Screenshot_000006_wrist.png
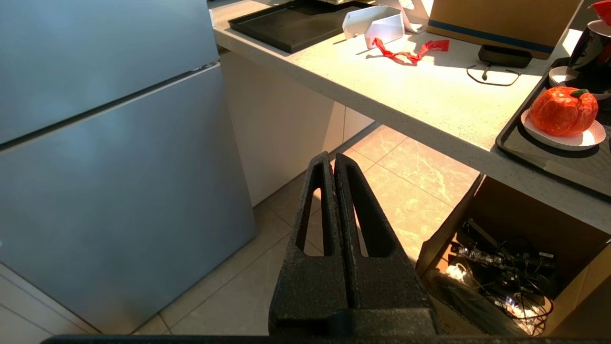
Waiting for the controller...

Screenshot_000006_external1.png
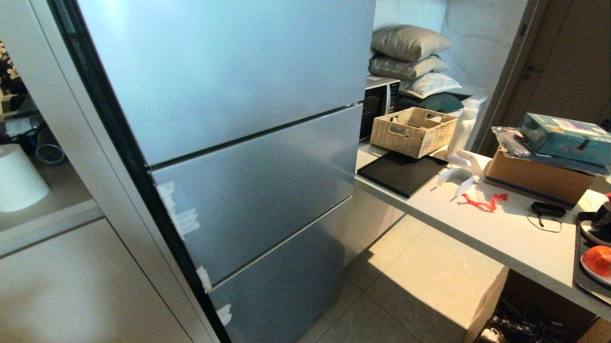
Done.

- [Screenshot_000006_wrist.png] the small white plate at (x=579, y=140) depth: 449 millimeters
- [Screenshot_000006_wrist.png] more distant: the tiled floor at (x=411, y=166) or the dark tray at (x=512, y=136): the tiled floor
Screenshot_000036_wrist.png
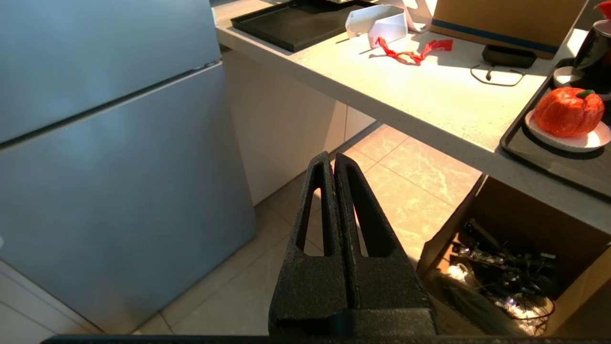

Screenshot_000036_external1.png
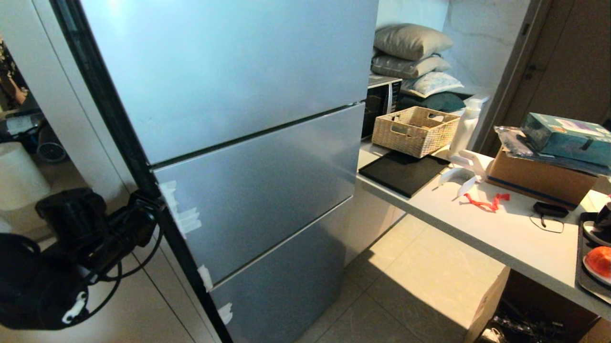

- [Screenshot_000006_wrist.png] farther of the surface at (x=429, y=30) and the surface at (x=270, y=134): the surface at (x=270, y=134)
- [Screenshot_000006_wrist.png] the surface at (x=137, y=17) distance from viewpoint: 612 millimeters
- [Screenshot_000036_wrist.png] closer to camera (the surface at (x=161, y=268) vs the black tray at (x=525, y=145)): the black tray at (x=525, y=145)
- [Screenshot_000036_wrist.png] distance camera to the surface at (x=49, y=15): 517 millimeters
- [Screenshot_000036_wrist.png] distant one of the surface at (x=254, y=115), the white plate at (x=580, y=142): the surface at (x=254, y=115)
